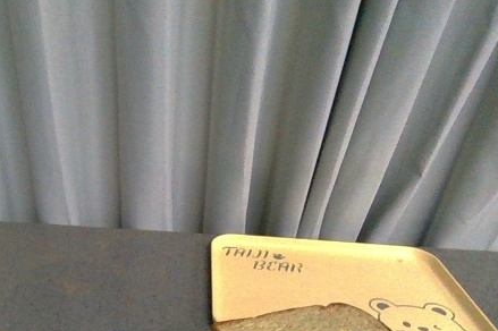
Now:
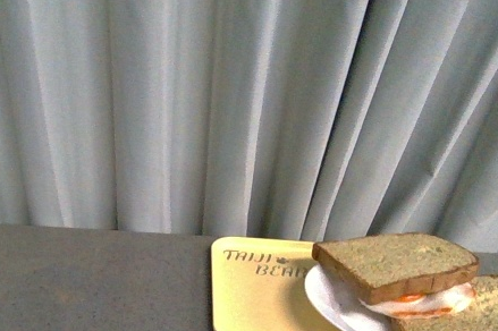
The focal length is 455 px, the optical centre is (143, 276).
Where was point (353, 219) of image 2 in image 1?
[346, 217]
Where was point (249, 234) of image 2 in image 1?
[247, 230]
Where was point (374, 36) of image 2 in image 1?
[364, 44]
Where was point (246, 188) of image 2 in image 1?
[245, 188]
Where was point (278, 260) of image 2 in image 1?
[275, 256]
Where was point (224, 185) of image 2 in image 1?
[223, 184]
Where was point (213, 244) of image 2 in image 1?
[213, 241]
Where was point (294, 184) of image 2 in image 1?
[290, 183]
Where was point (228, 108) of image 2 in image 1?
[227, 111]
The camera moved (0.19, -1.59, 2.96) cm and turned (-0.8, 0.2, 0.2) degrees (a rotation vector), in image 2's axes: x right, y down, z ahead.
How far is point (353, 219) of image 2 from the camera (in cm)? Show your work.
In image 1: (346, 217)
Lens distortion: small
Corrected for the turn = (346, 217) rotated by (0.8, -0.2, -0.2) degrees = (344, 210)
Parallax in x = 344 - 353 = -9 px, too small to triangulate
Depth ≈ 62.3 cm
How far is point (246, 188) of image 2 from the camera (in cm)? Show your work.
In image 1: (245, 188)
Lens distortion: small
Corrected for the turn = (245, 188) rotated by (0.8, -0.2, -0.2) degrees = (243, 181)
Parallax in y = 181 - 188 = -7 px, too small to triangulate
Depth ≈ 62.1 cm
